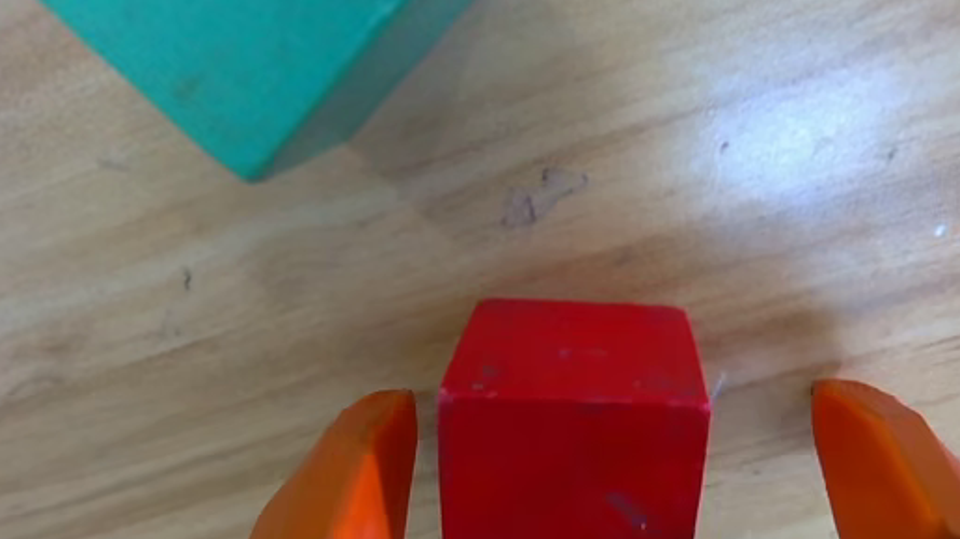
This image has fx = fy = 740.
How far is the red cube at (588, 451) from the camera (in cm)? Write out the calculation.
True size ~ 3.9 cm
Edges: (438, 449), (704, 453)
Apparent size = sqrt((704 - 438)**2 + (453 - 449)**2) = 266 px
Distance from the camera = focal length * true size / apparent size = 740 * 3.9 / 266 = 10.8 cm
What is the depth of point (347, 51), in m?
0.086
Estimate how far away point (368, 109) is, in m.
0.119
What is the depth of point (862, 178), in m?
0.129
